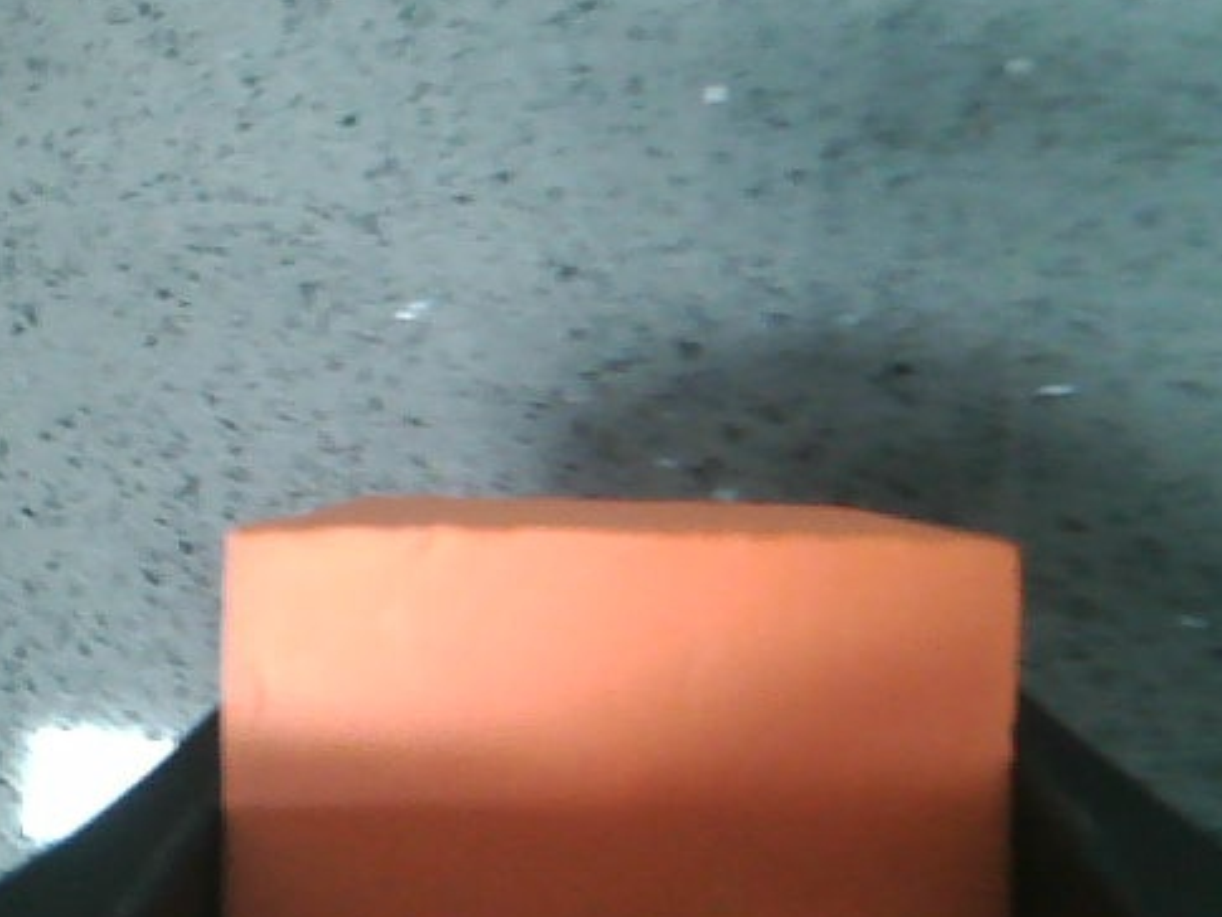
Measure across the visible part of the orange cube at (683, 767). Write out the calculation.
Real size ≈ 5.3 cm
Endpoints: (222, 767), (1009, 767)
Apparent size = 1009 - 222 = 787 px
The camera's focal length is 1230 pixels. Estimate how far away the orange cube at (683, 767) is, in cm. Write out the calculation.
Depth = focal length · real size / apparent size = 1230 · 5.3 / 787 = 8.3 cm
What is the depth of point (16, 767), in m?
0.191
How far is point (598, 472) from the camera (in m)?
0.191
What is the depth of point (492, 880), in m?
0.082
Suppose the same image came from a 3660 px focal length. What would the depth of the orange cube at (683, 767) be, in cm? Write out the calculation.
Depth = focal length · real size / apparent size = 3660 · 5.3 / 787 = 24.6 cm
